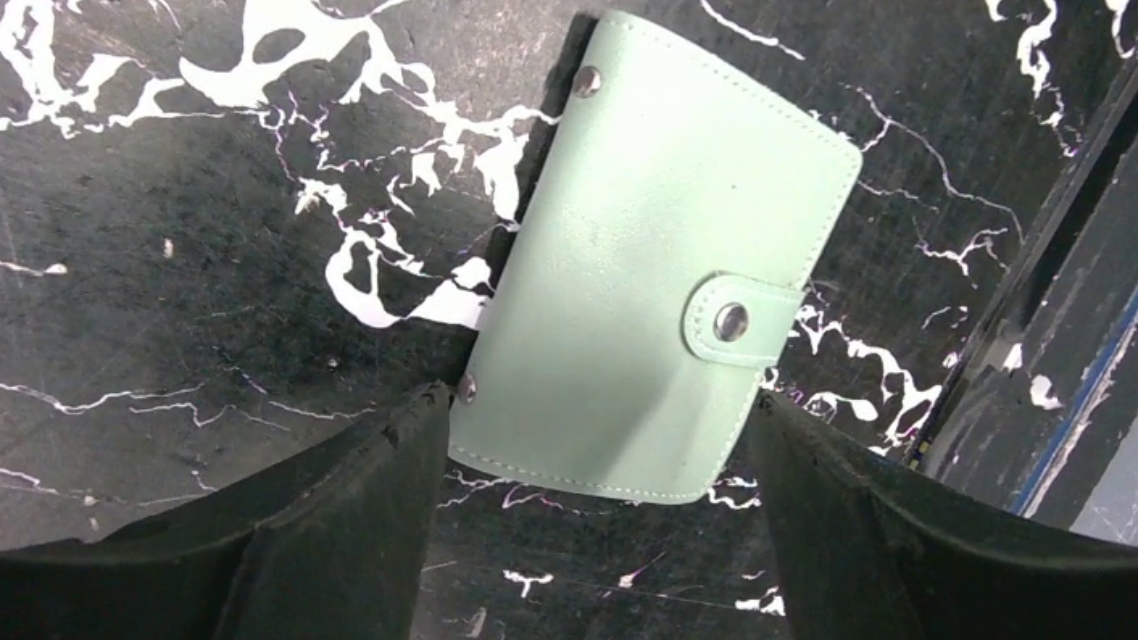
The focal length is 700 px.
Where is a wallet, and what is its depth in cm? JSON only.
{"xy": [698, 176], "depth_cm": 15.6}
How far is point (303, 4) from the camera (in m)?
0.127
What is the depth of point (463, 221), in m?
0.154
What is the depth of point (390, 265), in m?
0.150
